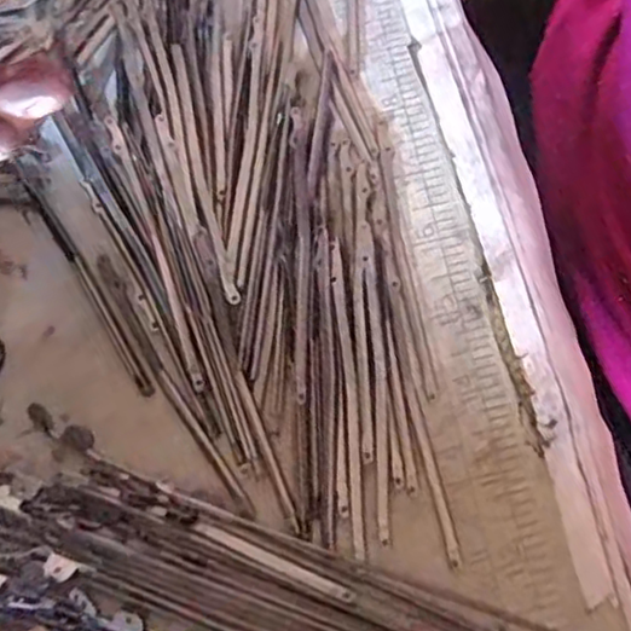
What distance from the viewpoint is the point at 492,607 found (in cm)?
22.7

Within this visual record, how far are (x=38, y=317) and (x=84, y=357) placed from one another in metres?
0.022

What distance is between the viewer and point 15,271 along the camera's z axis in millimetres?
267

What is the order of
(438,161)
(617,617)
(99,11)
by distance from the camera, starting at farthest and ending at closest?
(99,11) > (438,161) > (617,617)

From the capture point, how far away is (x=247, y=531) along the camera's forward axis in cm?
24.0

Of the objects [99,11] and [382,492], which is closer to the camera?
[382,492]

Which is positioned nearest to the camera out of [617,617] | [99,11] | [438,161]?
[617,617]

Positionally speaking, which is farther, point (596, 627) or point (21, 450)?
point (21, 450)

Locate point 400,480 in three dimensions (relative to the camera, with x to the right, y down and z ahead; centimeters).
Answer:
(2.7, 4.9, 23.5)

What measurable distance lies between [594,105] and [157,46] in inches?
7.70

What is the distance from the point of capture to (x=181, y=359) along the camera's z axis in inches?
9.82

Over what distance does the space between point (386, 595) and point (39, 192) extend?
17.4 cm

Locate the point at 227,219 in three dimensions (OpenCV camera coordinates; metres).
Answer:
(-0.028, -0.032, 0.248)

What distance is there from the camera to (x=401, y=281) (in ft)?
0.809

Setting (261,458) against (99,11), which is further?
(99,11)

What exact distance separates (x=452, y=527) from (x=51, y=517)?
4.75 inches

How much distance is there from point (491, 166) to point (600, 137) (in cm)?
10.2

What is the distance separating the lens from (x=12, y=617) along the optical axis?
24.2cm

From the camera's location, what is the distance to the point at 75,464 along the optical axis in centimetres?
24.9

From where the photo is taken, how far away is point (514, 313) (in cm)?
23.5

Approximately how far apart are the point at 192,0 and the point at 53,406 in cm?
15.2

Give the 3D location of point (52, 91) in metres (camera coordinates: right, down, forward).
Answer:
(-0.076, -0.066, 0.219)

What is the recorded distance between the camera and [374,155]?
25.3 cm
